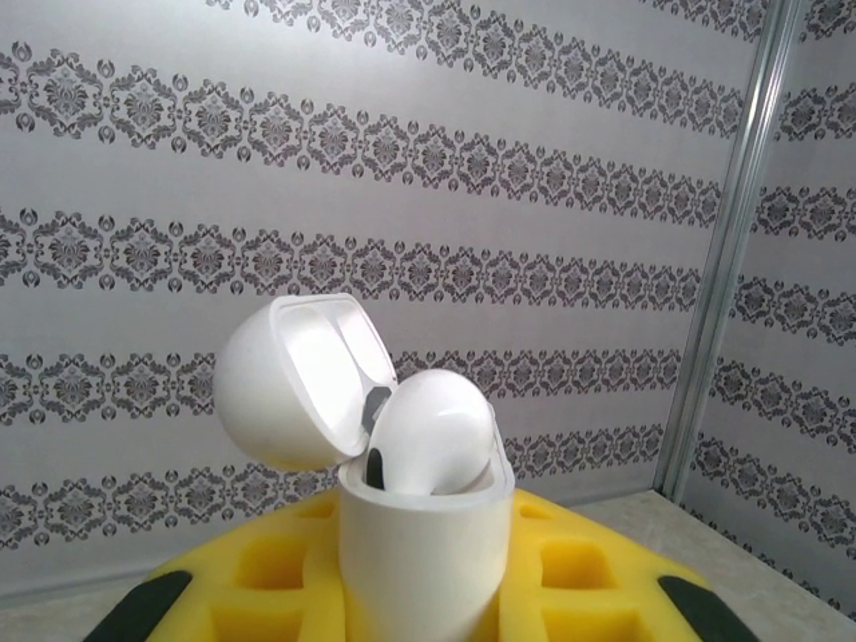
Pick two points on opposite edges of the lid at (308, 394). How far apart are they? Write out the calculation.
True span: about 2.4 cm
Opposite edges: (265, 308), (342, 462)
Span in pixels = sqrt((342 - 265)^2 + (462 - 308)^2) = 172 px
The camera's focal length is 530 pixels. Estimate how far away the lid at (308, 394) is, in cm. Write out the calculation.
Distance from the camera = focal length * true span / span in pixels = 530 * 2.4 / 172 = 7.4 cm
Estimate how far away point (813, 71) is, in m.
0.728
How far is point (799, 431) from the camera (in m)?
0.738
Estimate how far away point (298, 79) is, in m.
0.528
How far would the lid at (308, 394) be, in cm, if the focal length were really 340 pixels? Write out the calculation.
Distance from the camera = focal length * true span / span in pixels = 340 * 2.4 / 172 = 4.7 cm
